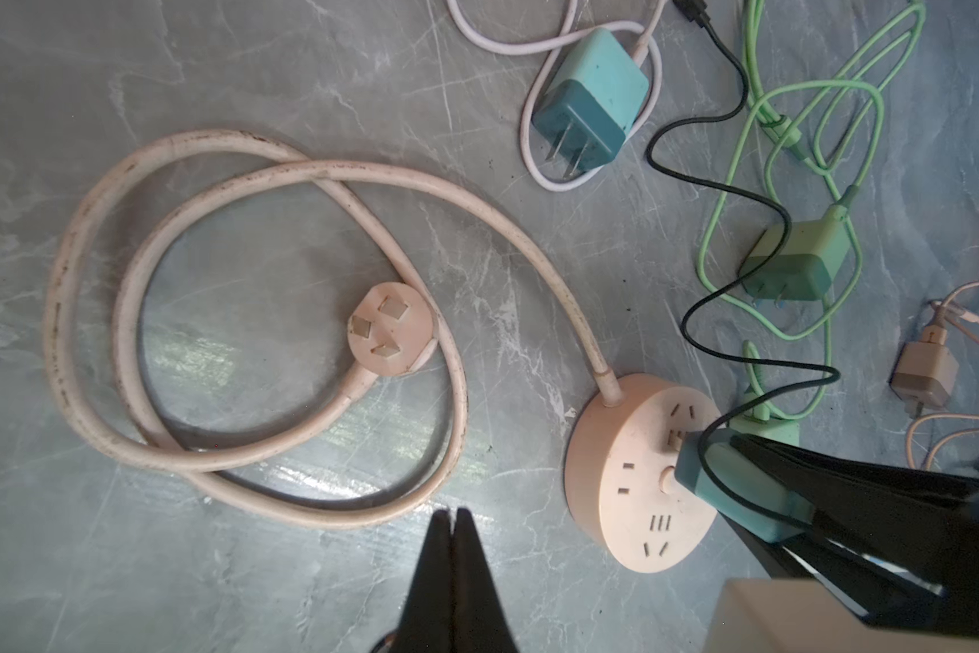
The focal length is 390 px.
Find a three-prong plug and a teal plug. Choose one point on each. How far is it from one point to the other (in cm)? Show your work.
Three-prong plug: pixel (389, 331), depth: about 15.5 cm
Teal plug: pixel (755, 474), depth: about 16.5 cm
Offset across the image: about 16.6 cm
Depth offset = 16.5 - 15.5 = 1.0 cm
Total distance = sqrt(offset across the image^2 + depth offset^2) = sqrt(16.6^2 + 1.0^2) = 16.6 cm
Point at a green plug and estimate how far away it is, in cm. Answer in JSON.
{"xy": [797, 265], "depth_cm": 23.3}
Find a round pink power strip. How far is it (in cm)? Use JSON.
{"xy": [630, 497], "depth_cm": 20.5}
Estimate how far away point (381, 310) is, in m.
0.157
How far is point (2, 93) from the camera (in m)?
0.125
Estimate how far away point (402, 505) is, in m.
0.179
